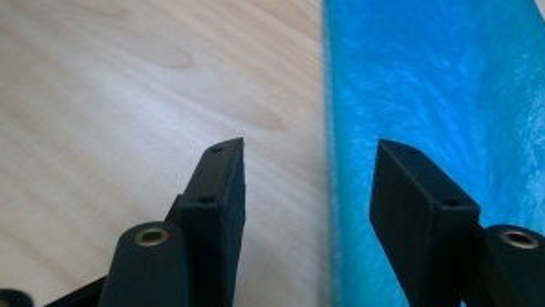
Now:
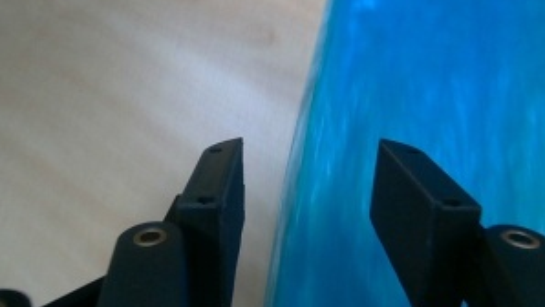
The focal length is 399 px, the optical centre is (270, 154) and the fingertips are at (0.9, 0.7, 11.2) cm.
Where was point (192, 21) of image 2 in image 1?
[117, 41]
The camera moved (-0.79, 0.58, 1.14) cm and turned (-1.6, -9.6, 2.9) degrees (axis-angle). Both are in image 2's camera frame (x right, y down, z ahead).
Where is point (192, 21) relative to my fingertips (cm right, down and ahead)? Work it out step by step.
Match in image 1: (117, 41)
Lens distortion: small
With the camera's turn undone = (117, 41) rotated by (1.6, 9.6, -2.9) degrees = (183, 41)
Disparity in y = 41 - 21 = 20 px
Pixels from centre = 41 - 154 = -113 px
Depth = (focal length * move down - pixels from centre * move ahead) / disparity = (399 * 0.58 - (-113) * 1.14) / 20 = (231.42 - (-128.82)) / 20 = 360.24 / 20 = 18.0 cm
Right of the camera = (x - centre x) * depth / focal length = (192 - 270) * 18.0 / 399 = -3.5 cm
Down from the camera = (y - centre y) * depth / focal length = (21 - 154) * 18.0 / 399 = -6.0 cm
Offset = (right, down, depth) - fingertips = (-3.5, -6.0, 18.0) - (0.9, 0.7, 11.2) = (-4.4, -6.7, 6.8) cm
Between the fingers? no
